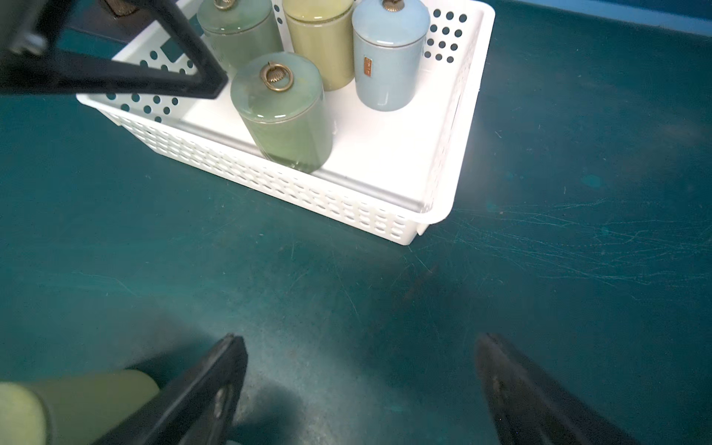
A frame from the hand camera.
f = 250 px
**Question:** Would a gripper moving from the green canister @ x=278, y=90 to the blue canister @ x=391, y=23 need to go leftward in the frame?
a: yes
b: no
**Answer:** b

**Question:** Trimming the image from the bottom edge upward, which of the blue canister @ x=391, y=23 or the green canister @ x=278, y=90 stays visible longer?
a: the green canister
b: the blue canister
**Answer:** b

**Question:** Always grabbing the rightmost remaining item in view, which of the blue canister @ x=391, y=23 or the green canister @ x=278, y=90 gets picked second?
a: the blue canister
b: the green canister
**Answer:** b

